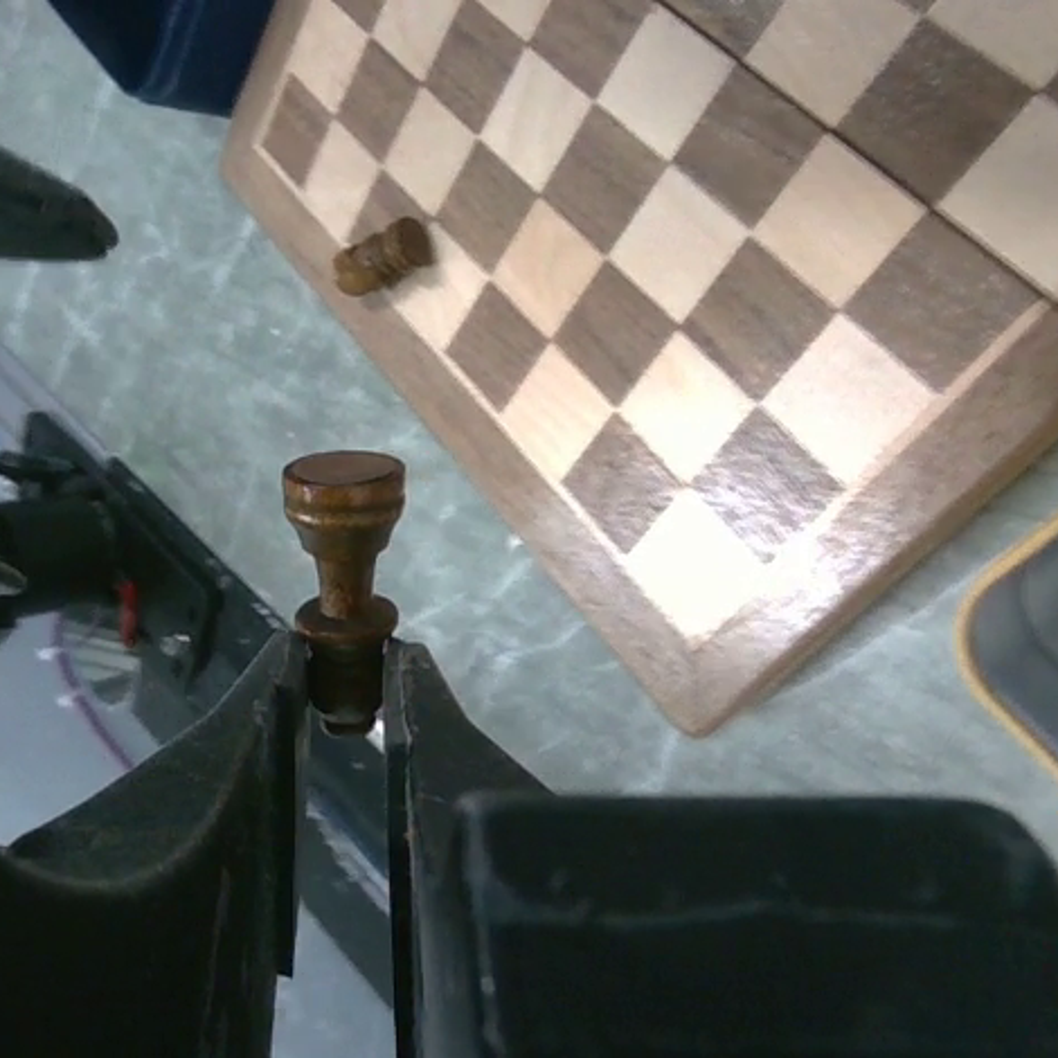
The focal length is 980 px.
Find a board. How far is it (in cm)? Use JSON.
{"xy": [737, 372], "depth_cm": 25.4}
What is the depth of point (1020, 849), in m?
0.033
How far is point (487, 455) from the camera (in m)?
0.319
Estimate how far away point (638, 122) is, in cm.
26.3
